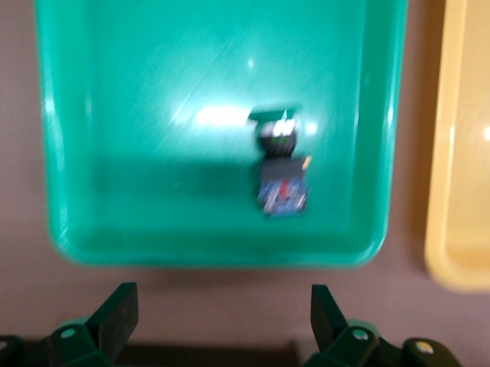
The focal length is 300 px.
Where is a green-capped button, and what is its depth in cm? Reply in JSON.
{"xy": [279, 141], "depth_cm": 21.3}
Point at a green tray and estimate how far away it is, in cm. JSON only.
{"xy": [115, 115], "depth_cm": 23.0}
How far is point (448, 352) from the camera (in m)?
0.096
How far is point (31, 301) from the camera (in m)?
0.247
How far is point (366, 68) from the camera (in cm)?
23.0
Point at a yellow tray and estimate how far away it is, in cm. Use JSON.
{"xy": [459, 153], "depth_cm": 24.5}
